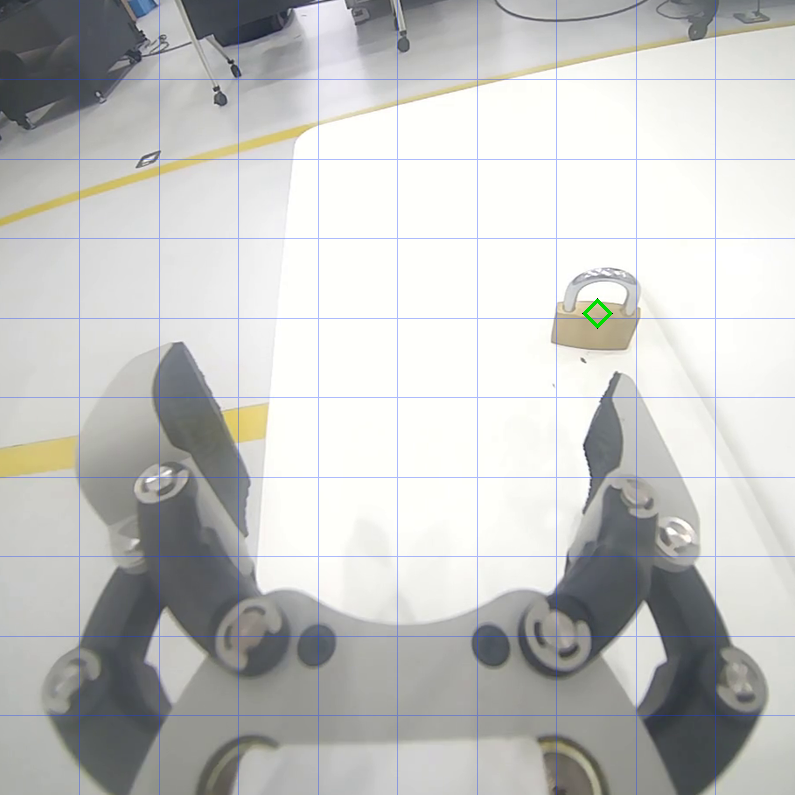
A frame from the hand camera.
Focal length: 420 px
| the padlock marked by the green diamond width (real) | 4.6 cm |
